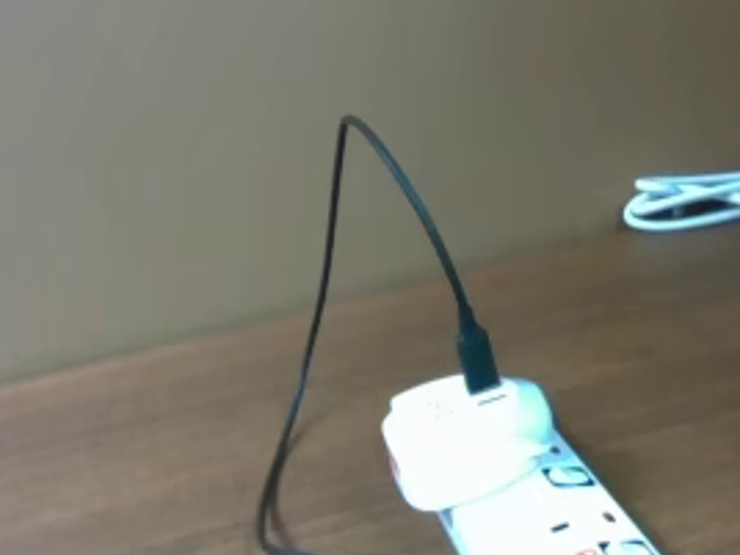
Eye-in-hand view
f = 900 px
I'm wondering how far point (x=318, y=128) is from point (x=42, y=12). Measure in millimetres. Around 168mm, point to point.
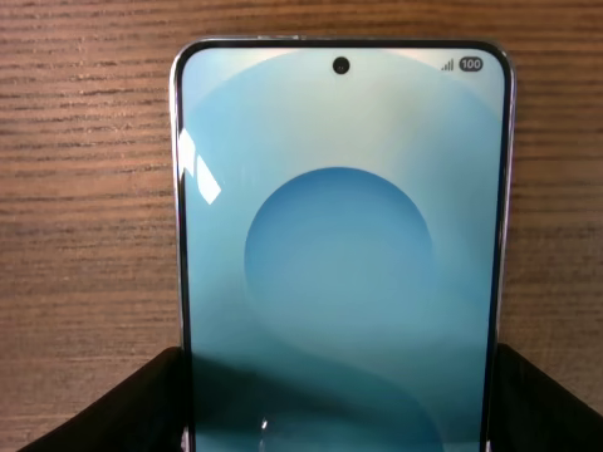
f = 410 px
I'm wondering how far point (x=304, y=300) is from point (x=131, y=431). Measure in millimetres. Around 39mm, point to point.
